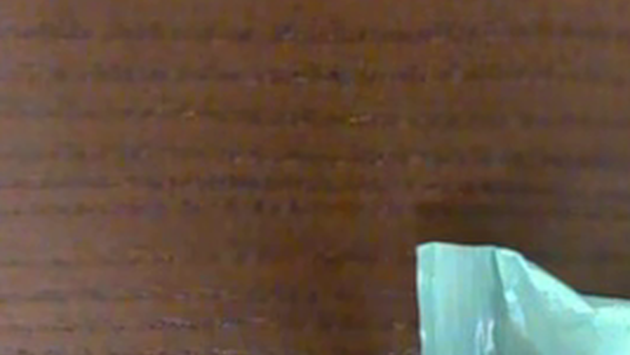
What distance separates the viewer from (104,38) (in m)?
0.08

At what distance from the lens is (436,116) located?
0.08 meters

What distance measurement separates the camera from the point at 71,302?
9.0 cm

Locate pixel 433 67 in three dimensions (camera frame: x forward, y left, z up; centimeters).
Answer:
(8.1, -1.3, 1.2)

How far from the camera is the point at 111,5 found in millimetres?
81

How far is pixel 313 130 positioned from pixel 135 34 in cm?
2.0

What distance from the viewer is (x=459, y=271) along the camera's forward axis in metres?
0.09

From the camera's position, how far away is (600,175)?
8.3cm

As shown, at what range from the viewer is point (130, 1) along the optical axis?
81 millimetres

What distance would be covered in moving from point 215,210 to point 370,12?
27 millimetres

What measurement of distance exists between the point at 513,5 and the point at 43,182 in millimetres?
53

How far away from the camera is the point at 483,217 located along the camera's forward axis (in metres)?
0.09

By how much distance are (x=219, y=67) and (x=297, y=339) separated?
1.27 inches

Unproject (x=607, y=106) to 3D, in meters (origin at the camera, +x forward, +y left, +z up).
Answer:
(0.081, -0.032, 0.008)

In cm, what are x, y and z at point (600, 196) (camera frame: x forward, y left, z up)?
(8.4, -3.3, -0.2)

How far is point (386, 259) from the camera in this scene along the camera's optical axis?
87 mm

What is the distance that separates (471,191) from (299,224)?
0.02 m
